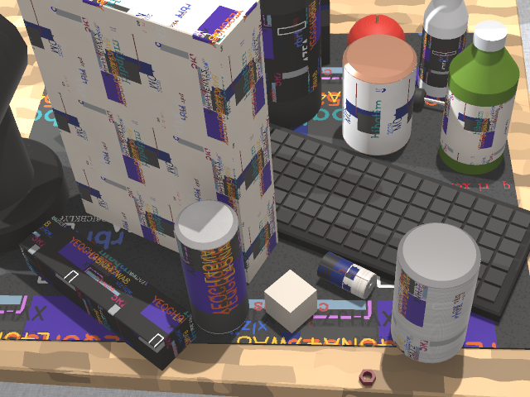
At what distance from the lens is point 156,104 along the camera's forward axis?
72.9cm

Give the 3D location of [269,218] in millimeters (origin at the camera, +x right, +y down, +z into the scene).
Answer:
(4, 19, 846)

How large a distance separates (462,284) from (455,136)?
0.24 metres

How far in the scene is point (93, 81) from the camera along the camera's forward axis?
75.2cm

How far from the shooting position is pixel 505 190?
0.92m

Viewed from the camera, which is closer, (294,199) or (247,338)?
(247,338)

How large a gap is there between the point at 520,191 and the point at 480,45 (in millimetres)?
170

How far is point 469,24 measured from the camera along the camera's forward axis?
1095 mm

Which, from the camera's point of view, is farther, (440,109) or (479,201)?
(440,109)

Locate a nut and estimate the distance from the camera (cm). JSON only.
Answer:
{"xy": [367, 373], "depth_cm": 78.7}

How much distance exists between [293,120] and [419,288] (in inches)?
12.99

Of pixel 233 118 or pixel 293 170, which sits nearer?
pixel 233 118

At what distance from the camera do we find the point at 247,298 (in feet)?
2.68

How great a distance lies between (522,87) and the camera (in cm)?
101.7

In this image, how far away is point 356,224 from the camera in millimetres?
877

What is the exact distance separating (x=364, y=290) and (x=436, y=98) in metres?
0.29

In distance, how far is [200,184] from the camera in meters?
0.78

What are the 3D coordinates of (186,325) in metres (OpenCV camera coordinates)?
(-0.069, 0.112, 0.796)
